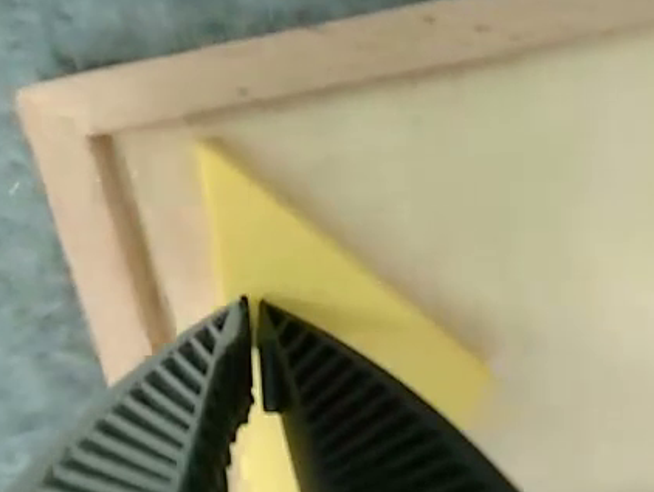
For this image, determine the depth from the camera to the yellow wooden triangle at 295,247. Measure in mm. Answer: approximately 122 millimeters
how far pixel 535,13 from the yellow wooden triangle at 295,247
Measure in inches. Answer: approximately 2.1 inches
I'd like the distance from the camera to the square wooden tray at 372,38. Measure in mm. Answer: approximately 109 millimeters
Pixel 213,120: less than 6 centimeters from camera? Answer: no
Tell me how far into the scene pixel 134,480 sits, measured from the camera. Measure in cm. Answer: approximately 8.6 centimeters
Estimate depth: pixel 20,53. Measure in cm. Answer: approximately 11.5 centimeters
